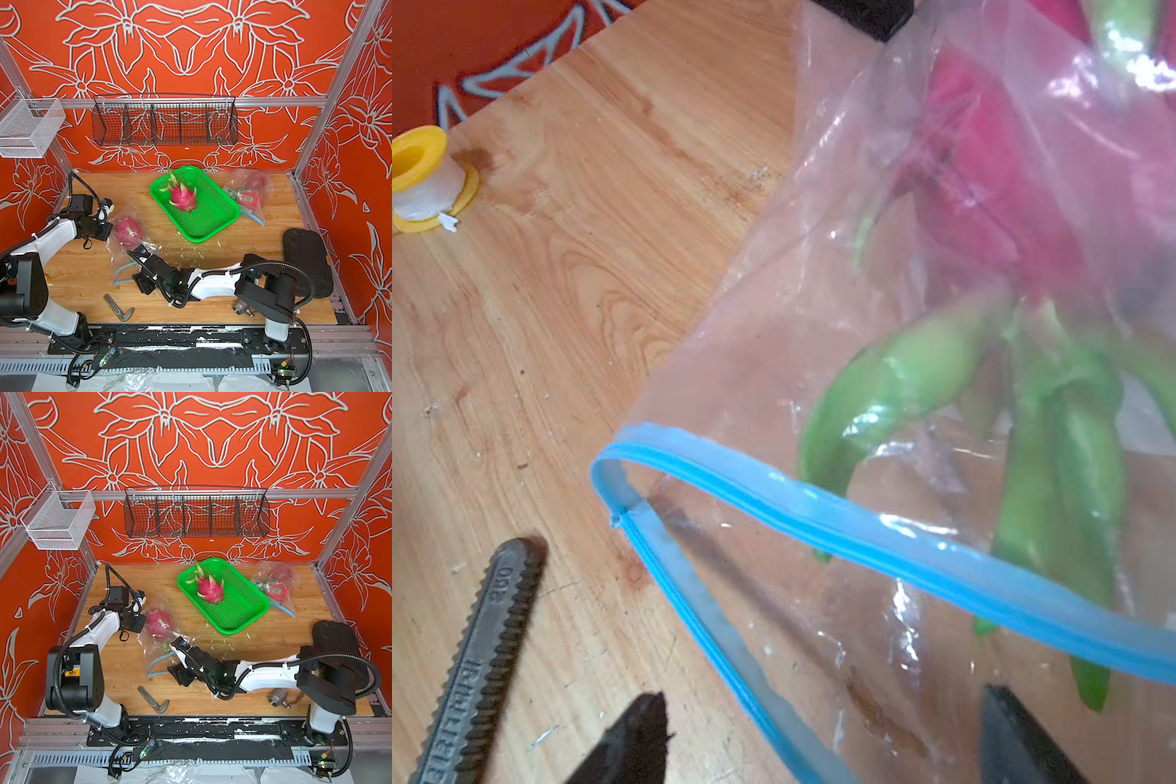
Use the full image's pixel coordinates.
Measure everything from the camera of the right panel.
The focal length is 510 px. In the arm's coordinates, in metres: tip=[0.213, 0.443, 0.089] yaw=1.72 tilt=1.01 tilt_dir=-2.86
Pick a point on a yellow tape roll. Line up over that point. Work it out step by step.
Yellow tape roll: pixel (417, 181)
Where the gripper would land: (875, 730)
Error right in the image ≈ -0.250 m
Error up in the image ≈ 0.256 m
Image right, in the arm's axes = (cos(yaw), sin(yaw)) = (cos(1.72), sin(1.72)) = (-0.149, 0.989)
Image up, in the arm's axes = (-sin(yaw), cos(yaw)) = (-0.989, -0.149)
Move = error right × image right + error up × image up = -0.250 × (-0.149, 0.989) + 0.256 × (-0.989, -0.149) = (-0.216, -0.285) m
Goal = tip + move = (0.213, 0.443) + (-0.216, -0.285) = (-0.003, 0.158) m
Length of the move = √((-0.216)² + (-0.285)²) = 0.358 m
Lined up before the move (within 0.02 m)? 0.358 ≥ 0.02, so no
